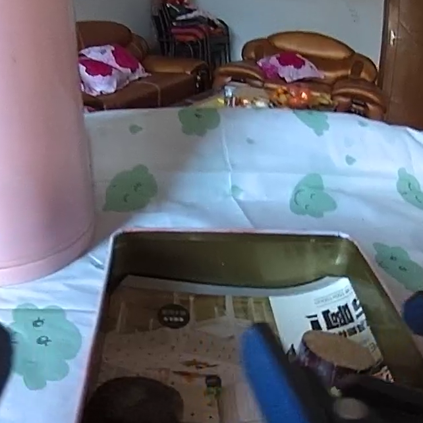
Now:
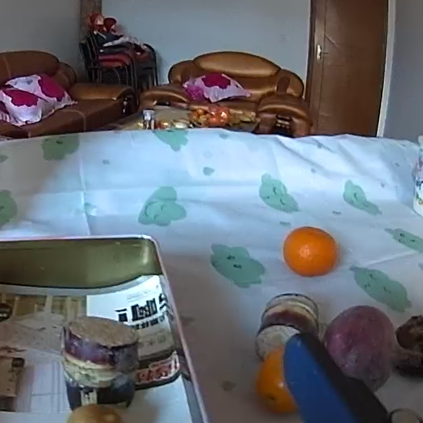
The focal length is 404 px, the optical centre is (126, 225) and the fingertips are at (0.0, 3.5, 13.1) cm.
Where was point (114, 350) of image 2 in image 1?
[362, 374]
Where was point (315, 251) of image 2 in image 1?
out of view
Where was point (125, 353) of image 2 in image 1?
[369, 376]
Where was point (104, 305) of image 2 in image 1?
[291, 309]
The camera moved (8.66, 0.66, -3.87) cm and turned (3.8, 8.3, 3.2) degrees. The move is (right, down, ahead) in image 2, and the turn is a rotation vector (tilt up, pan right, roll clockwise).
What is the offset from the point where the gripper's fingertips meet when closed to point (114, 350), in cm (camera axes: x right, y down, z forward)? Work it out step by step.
Same point in image 1: (362, 374)
Lens distortion: too large to triangulate
Estimated depth ~ 18.6 cm
Right of the camera ~ -0.6 cm
Down from the camera ~ 5.9 cm
Offset = (right, down, depth) - fingertips = (-0.6, 5.9, 18.6) - (0.0, 3.5, 13.1) = (-0.6, 2.4, 5.5) cm
Between the fingers? no
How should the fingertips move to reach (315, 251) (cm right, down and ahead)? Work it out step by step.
Same point in image 1: out of view, so can't triangulate
Estimated depth ~ 29.9 cm
Right of the camera ~ 15.2 cm
Down from the camera ~ 2.1 cm
Offset = (right, down, depth) - fingertips = (15.2, 2.1, 29.9) - (0.0, 3.5, 13.1) = (15.2, -1.4, 16.8) cm
Between the fingers? no
